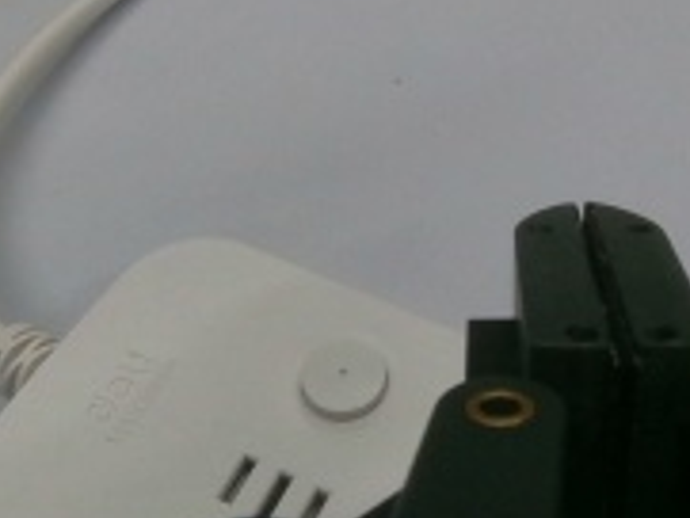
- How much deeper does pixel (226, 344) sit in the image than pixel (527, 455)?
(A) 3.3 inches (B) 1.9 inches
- (A) 3.3 inches
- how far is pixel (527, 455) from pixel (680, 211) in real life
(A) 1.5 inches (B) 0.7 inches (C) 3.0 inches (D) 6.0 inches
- (D) 6.0 inches
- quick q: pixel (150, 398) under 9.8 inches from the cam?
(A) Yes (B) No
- (A) Yes
